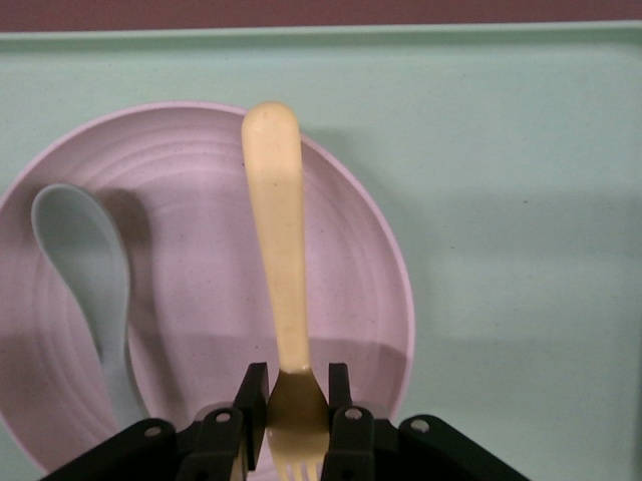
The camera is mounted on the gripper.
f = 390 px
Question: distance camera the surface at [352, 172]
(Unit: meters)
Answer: Depth: 0.185 m.

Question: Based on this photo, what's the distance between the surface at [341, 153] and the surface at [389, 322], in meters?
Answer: Best guess: 0.085 m.

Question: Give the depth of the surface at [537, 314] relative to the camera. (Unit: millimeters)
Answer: That's 190 mm.

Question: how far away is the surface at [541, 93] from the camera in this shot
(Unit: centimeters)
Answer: Roughly 17.9 cm from the viewpoint.

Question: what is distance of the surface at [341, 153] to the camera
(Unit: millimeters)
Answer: Depth: 184 mm.

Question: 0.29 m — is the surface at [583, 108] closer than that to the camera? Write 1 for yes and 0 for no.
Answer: 1

